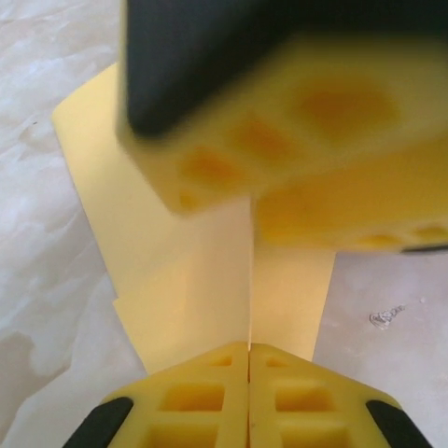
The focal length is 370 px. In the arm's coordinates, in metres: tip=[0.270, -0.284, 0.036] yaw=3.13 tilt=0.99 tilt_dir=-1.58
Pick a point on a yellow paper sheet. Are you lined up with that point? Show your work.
Yellow paper sheet: pixel (180, 271)
Spot straight below the gripper: (250, 376)
Gap right in the image ≈ -0.025 m
Gap up in the image ≈ 0.036 m
Image right, in the arm's axes = (cos(yaw), sin(yaw)) = (cos(3.13), sin(3.13)) = (-1.000, 0.012)
Image up, in the arm's axes = (-sin(yaw), cos(yaw)) = (-0.012, -1.000)
Move = gap right × image right + gap up × image up = -0.025 × (-1.000, 0.012) + 0.036 × (-0.012, -1.000) = (0.025, -0.036) m
New position = tip + move = (0.270, -0.284) + (0.025, -0.036) = (0.295, -0.320) m
Length of the move = √(0.025² + (-0.036)²) = 0.044 m
Lined up (within 0.02 m)? 0.044 ≥ 0.02, so no
